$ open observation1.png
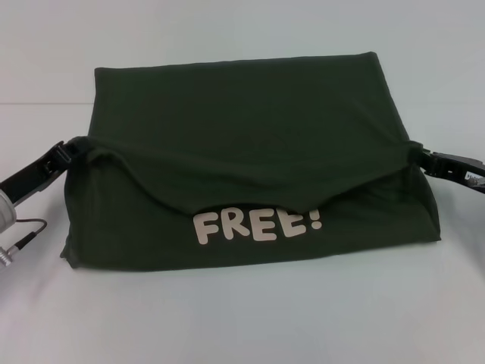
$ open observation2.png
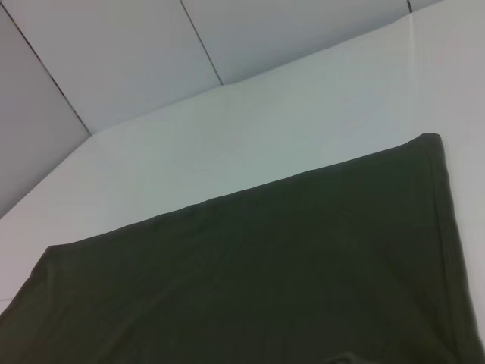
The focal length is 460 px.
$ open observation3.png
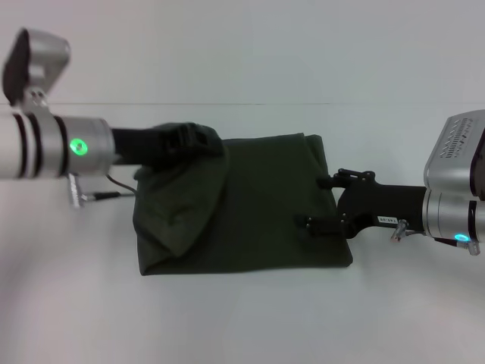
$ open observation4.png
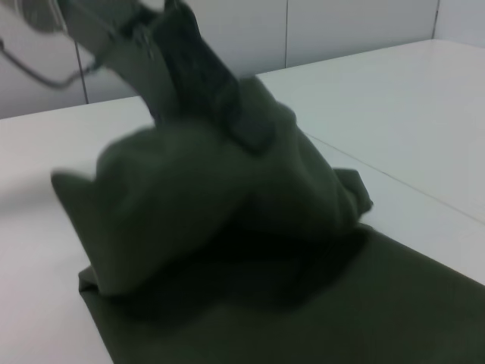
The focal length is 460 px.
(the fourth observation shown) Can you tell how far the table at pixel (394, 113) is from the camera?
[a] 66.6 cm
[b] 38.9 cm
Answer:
[a] 66.6 cm
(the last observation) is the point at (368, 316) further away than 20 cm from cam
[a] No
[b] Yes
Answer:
[b] Yes
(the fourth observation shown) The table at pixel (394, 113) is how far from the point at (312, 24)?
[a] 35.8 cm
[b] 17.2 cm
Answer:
[a] 35.8 cm
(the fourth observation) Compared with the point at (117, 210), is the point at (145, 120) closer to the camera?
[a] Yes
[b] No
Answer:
[b] No
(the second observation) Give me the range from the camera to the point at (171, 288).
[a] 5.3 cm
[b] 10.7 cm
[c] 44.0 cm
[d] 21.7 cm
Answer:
[c] 44.0 cm
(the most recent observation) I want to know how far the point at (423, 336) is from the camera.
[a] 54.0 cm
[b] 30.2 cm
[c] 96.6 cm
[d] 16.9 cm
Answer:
[b] 30.2 cm
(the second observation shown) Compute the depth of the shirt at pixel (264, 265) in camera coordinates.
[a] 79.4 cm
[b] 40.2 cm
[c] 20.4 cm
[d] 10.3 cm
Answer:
[b] 40.2 cm
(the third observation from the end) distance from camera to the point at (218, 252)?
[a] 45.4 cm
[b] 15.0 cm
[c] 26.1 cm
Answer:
[a] 45.4 cm
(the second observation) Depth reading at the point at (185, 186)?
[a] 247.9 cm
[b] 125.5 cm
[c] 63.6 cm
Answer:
[c] 63.6 cm
